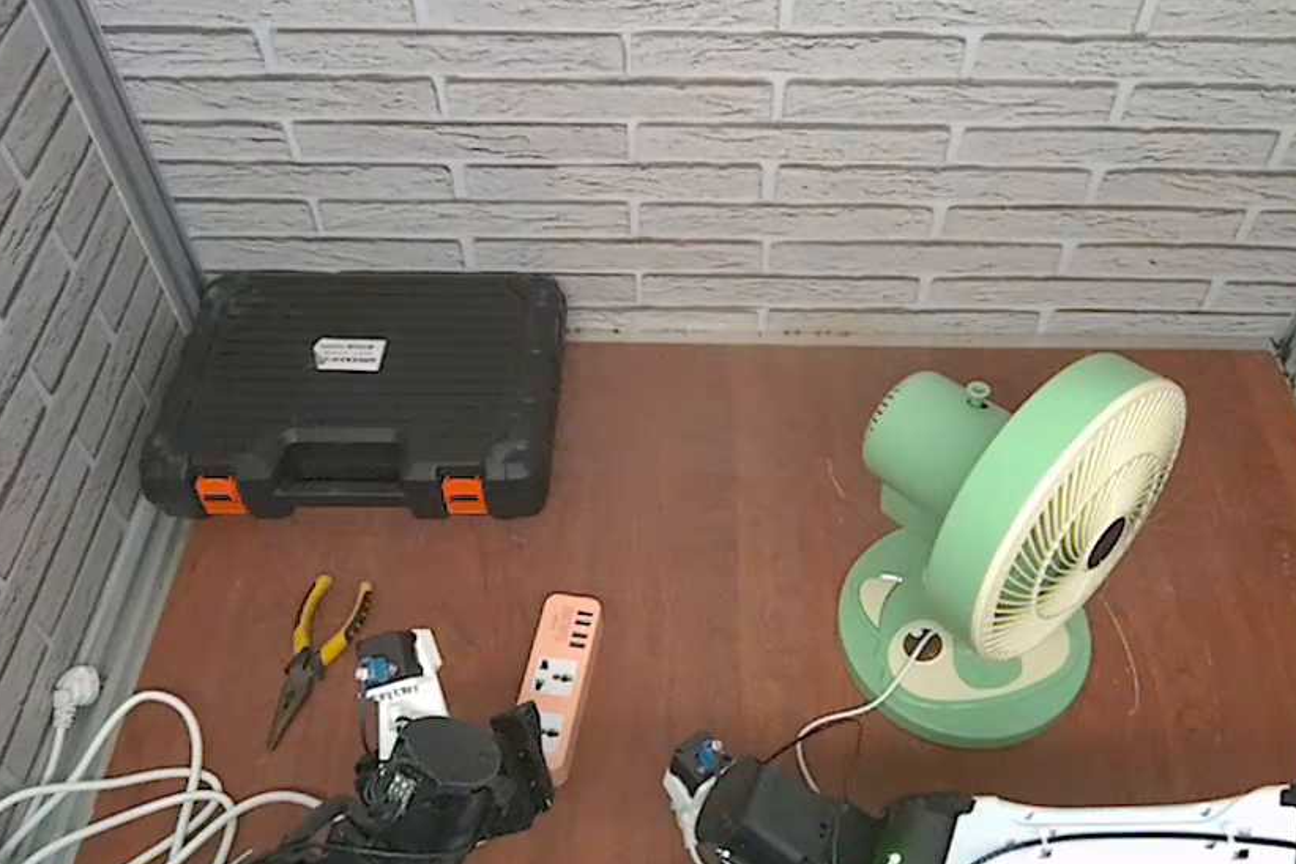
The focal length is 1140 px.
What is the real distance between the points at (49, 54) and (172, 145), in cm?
13.3
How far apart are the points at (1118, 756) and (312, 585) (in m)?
0.707
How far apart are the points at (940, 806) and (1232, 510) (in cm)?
62.0
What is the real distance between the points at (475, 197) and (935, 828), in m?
0.774
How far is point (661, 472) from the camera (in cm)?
111.7
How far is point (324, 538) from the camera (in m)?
1.066
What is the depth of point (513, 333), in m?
1.138
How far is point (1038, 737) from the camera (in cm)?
94.4
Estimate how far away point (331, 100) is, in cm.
105.1
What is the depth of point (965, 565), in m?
0.739
